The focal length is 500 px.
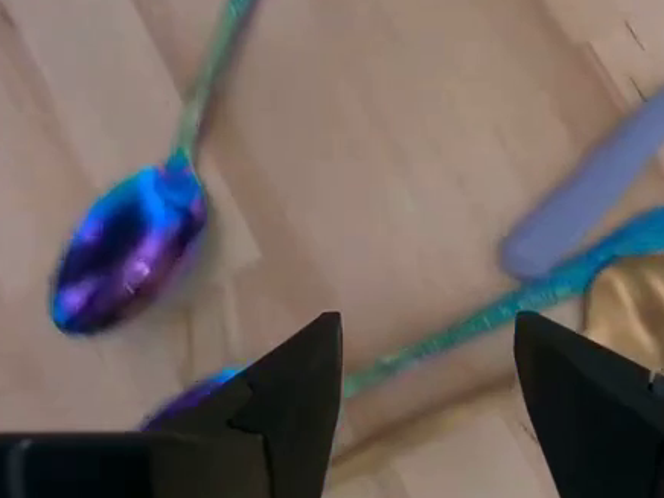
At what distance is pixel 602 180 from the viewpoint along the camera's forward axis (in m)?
0.159

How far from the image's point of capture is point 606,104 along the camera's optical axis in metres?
0.168

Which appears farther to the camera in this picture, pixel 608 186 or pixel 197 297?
pixel 197 297

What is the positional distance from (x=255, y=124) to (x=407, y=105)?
57mm

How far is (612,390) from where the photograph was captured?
2.61 inches

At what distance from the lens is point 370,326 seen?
172mm

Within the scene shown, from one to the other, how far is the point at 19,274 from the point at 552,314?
0.635 feet

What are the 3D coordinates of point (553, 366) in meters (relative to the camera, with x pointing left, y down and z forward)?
(-0.039, 0.021, 0.084)

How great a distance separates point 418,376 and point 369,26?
13.0 centimetres

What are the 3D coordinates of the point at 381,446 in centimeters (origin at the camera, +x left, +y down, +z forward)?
(-1.7, 6.7, 16.7)

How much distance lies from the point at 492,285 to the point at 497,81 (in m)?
0.075

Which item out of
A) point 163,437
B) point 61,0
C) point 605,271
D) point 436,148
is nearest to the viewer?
point 163,437

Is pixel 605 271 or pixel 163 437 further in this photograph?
pixel 605 271

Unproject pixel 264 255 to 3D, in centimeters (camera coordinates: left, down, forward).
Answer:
(2.4, 0.2, 18.2)

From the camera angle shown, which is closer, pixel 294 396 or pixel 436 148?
pixel 294 396

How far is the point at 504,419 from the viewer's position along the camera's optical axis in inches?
6.34

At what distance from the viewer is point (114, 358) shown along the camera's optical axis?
186 mm

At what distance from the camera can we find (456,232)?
6.75 inches

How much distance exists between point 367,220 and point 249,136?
5.5 centimetres

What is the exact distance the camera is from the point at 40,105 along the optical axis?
0.204 metres

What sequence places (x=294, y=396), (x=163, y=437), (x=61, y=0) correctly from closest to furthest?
(x=163, y=437), (x=294, y=396), (x=61, y=0)

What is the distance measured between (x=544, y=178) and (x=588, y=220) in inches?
0.84

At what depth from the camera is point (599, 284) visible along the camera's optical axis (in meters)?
0.154
